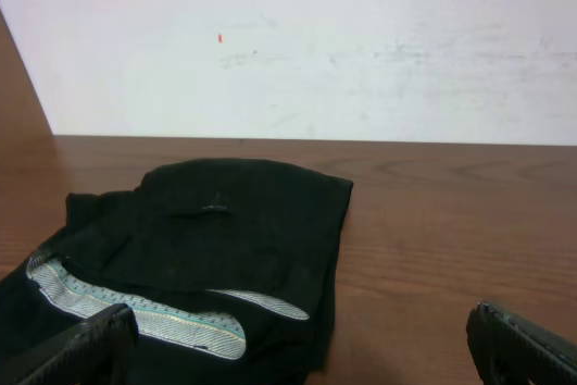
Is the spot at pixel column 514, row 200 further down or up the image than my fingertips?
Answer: Up
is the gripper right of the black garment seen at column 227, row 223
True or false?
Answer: True
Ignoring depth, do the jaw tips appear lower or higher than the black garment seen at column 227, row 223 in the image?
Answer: Lower
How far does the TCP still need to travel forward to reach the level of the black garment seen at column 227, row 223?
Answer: Approximately 21.8 centimetres
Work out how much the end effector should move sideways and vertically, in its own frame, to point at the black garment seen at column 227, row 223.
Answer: 7.2 centimetres to the left, 9.8 centimetres down
